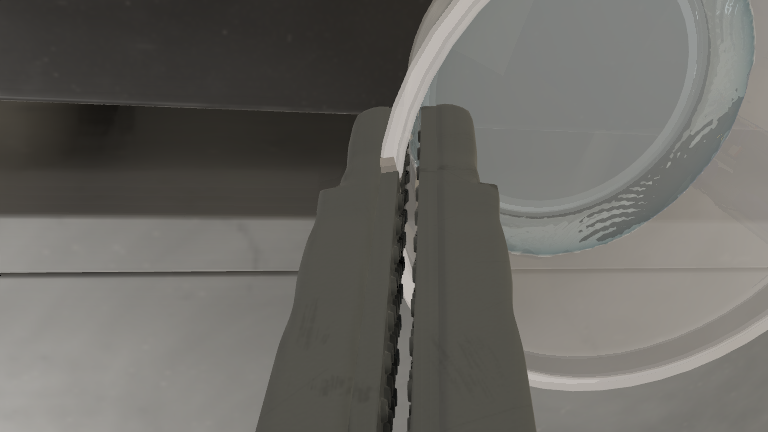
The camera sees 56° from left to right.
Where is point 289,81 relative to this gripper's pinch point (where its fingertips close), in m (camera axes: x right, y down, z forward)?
(-0.039, -0.029, 0.083)

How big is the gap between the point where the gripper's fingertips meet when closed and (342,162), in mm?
131

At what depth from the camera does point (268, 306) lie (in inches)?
10.76

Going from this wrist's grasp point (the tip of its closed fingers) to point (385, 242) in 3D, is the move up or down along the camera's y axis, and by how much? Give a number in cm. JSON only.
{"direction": "down", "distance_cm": 2.2}

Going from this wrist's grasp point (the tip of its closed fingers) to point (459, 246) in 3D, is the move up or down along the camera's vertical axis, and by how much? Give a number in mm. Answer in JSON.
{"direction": "down", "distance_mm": 22}

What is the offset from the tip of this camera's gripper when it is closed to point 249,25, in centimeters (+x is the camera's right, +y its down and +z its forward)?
(-5.1, -4.5, 7.1)

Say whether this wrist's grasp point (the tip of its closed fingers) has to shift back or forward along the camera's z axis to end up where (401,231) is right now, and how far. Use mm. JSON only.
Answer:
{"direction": "back", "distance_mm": 38}

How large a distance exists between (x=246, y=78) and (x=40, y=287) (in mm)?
102

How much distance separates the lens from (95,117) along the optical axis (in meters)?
0.305

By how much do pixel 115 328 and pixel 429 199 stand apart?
0.181m

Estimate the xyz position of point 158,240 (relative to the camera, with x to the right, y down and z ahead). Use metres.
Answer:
(-0.078, 0.008, 0.250)

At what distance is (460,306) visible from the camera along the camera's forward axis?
10.0cm

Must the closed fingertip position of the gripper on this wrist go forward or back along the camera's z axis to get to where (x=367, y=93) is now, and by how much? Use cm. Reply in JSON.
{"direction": "forward", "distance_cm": 9.0}

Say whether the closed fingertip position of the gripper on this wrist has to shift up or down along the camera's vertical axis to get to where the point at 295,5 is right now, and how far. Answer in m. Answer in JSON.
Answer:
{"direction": "up", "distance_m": 0.051}

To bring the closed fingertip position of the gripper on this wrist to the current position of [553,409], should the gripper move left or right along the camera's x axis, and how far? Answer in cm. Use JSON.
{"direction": "right", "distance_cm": 7.0}

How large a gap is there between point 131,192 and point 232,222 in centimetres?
3.8

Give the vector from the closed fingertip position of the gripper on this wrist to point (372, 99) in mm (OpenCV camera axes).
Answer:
(-11, -24, 92)

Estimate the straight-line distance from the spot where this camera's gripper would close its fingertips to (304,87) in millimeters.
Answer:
96

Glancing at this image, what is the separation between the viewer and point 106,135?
292 mm

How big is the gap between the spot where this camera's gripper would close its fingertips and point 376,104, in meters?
0.096
